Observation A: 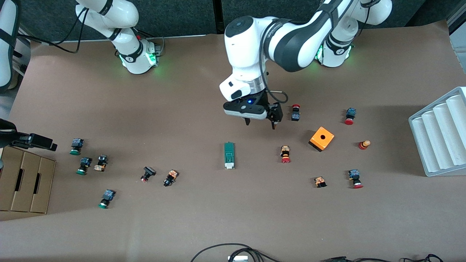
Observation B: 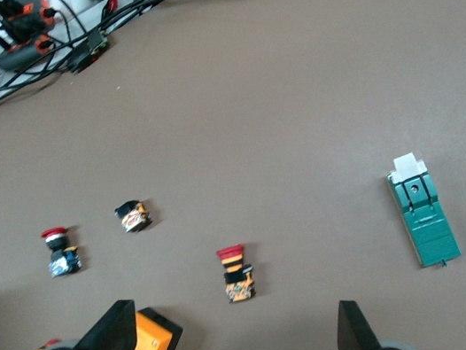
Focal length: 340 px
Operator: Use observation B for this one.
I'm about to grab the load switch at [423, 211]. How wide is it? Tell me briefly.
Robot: Roughly 4 cm.
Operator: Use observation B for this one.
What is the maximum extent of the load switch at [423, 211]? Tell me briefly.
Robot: Roughly 14 cm.
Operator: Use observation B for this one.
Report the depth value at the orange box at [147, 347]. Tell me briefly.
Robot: Somewhere near 46 cm.
